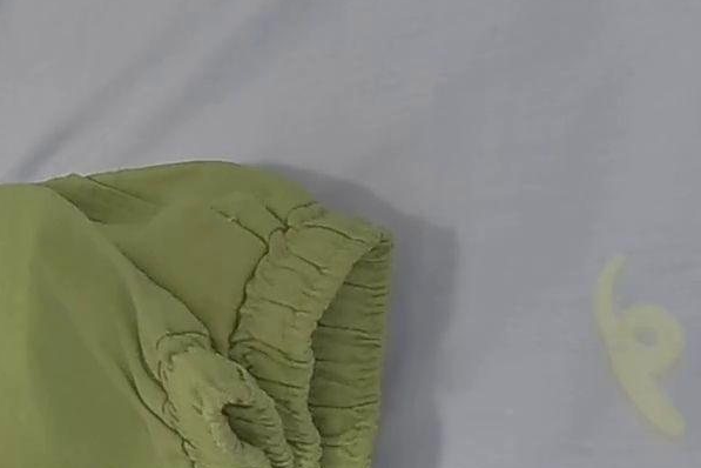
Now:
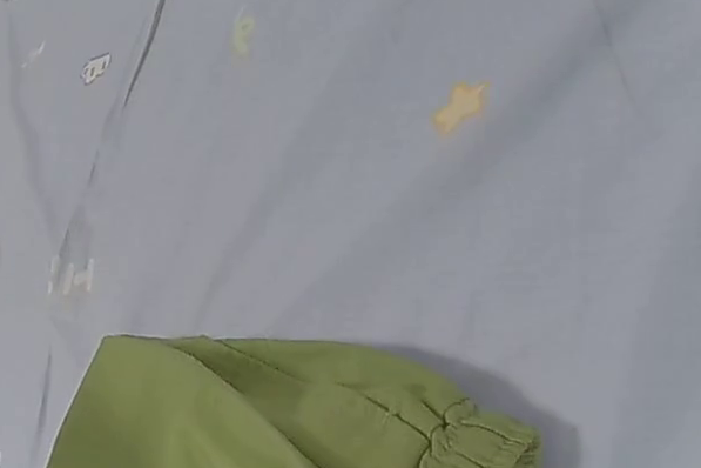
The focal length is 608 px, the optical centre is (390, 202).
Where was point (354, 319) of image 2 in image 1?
[222, 154]
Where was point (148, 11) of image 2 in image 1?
out of view
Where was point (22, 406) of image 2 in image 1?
out of view
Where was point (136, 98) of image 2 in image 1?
out of view
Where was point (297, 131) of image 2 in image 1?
out of view
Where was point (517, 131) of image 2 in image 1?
out of view
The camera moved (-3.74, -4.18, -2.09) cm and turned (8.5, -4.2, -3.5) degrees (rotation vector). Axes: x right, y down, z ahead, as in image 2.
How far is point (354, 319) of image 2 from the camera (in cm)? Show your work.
In image 1: (222, 154)
Lens distortion: small
With the camera's turn undone = (222, 154) rotated by (-8.5, 4.2, 3.5) degrees = (270, 236)
Disparity in x = 270 - 354 = -84 px
Pixels from centre = 270 - 390 = -120 px
Depth = (focal length * move right - pixels from centre * move ahead) / disparity = (608 * (-3.74) - (-120) * (-2.09)) / (-84) = (-2273.92 - 250.8) / (-84) = -2524.72 / (-84) = 30.1 cm
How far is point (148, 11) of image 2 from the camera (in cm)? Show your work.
In image 1: out of view, so can't triangulate
Depth by eye ≈ 56.5 cm
